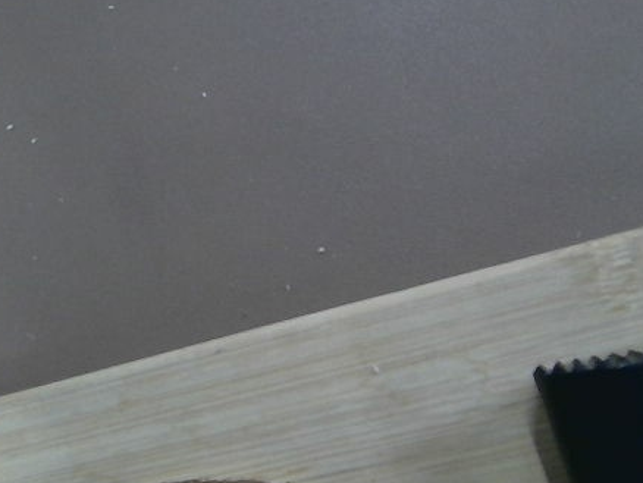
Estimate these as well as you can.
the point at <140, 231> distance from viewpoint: 21.7 centimetres.
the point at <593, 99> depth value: 19.8 centimetres.
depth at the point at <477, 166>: 20.1 centimetres.
